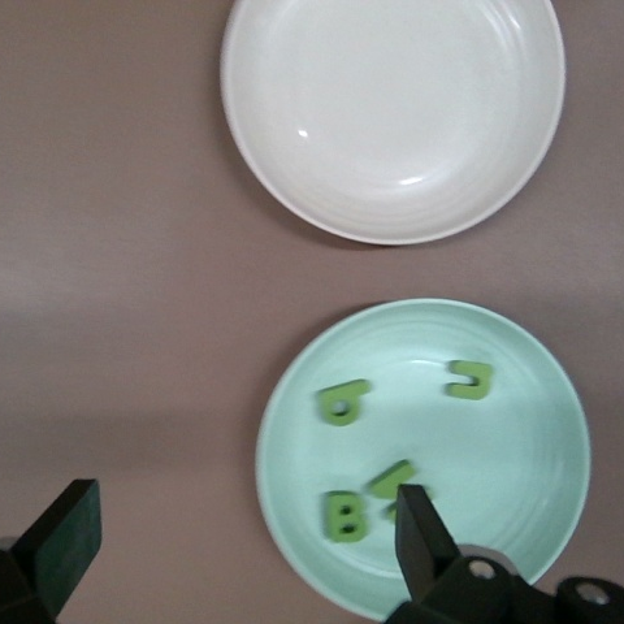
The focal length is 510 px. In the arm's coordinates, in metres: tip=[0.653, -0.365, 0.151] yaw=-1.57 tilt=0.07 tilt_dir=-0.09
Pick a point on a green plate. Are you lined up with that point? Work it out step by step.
Green plate: pixel (498, 445)
Going straight down, the gripper lands at: (262, 420)
Gap right in the image ≈ 0.148 m
Gap up in the image ≈ -0.023 m
Image right, in the arm's axes = (cos(yaw), sin(yaw)) = (cos(-1.57), sin(-1.57)) = (0.001, -1.000)
Image up, in the arm's axes = (-sin(yaw), cos(yaw)) = (1.000, 0.001)
Move = gap right · image right + gap up · image up = 0.148 · (0.001, -1.000) + (-0.023) · (1.000, 0.001) = (-0.023, -0.148) m
Target = tip + move = (0.653, -0.365) + (-0.023, -0.148) = (0.630, -0.513) m
Distance to move = √((-0.023)² + (-0.148)²) = 0.150 m
Lined up (within 0.02 m)? 0.150 ≥ 0.02, so no
